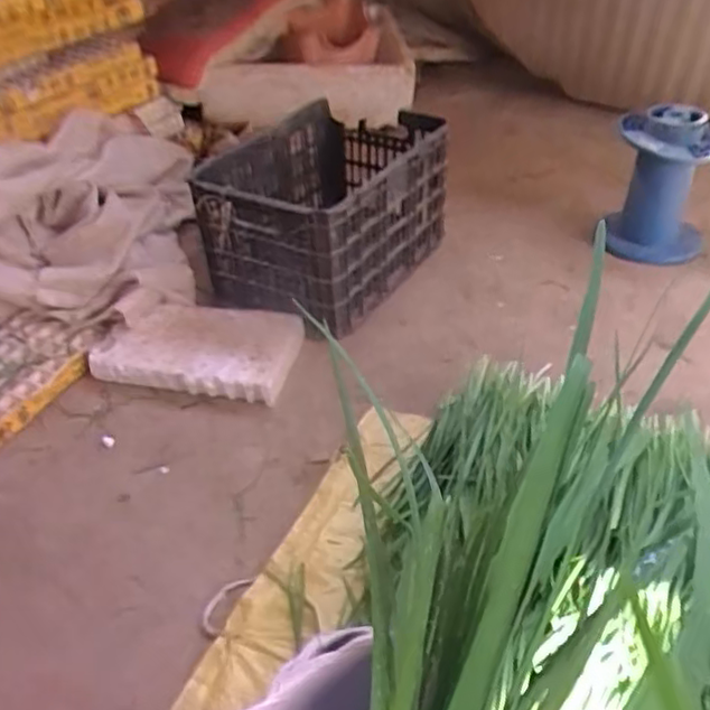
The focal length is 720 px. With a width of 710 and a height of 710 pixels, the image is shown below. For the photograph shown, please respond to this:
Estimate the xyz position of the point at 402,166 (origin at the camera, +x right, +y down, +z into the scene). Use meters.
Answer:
(0.102, -0.403, 1.547)

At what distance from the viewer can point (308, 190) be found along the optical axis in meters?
2.053

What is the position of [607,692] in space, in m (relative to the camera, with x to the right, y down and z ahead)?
(0.261, 0.349, 0.748)

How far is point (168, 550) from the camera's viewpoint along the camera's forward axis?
1.033 meters

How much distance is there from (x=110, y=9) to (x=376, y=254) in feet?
2.566

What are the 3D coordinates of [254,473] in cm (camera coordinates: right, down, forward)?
(-16.0, 18.9, 115.8)

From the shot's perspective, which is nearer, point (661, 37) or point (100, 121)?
point (100, 121)

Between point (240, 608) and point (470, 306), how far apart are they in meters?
0.839

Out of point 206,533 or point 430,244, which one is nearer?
point 206,533

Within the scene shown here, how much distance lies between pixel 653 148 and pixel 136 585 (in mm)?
1320

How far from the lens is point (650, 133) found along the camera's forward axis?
155.9cm

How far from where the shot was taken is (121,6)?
1597 mm

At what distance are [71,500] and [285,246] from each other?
1.965 feet

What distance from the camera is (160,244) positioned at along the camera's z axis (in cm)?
158.4

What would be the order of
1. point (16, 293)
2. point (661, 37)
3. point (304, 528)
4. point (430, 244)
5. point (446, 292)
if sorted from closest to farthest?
1. point (304, 528)
2. point (16, 293)
3. point (446, 292)
4. point (430, 244)
5. point (661, 37)

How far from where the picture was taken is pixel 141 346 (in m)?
1.344

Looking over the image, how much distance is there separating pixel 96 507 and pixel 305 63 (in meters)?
1.582

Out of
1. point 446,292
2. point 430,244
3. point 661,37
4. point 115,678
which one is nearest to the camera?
point 115,678

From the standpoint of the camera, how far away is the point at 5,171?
1.470 m

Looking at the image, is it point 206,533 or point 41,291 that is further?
point 41,291

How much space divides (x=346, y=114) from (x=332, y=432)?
1525 millimetres

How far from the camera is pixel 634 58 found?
2.232m

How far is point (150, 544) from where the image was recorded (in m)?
1.039
